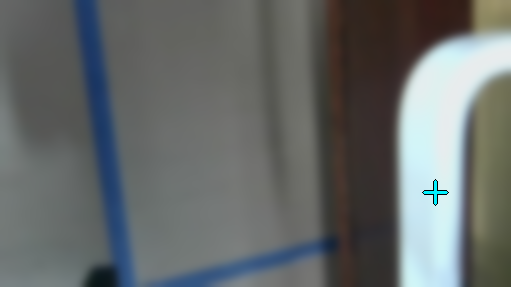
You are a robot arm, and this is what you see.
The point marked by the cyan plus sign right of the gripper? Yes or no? yes
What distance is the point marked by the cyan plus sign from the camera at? roughly 12.9 cm
